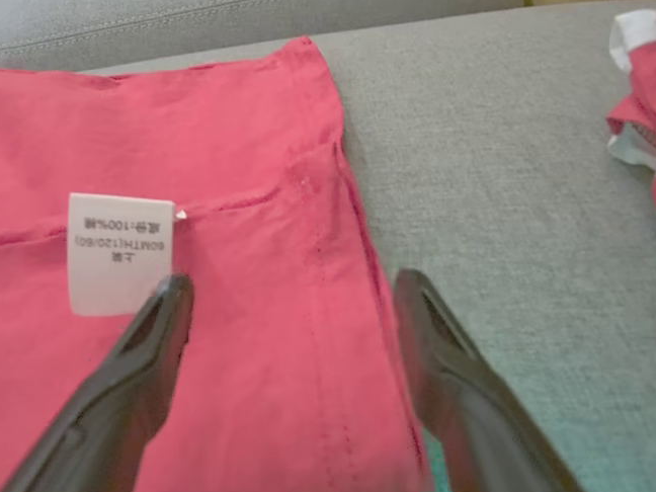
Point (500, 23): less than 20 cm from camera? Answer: no
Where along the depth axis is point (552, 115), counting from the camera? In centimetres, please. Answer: 19.9 cm
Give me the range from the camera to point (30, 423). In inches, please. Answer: 4.7 in
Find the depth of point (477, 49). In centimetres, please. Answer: 25.1 cm
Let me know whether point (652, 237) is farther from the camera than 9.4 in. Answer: no
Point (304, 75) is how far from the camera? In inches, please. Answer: 8.9 in
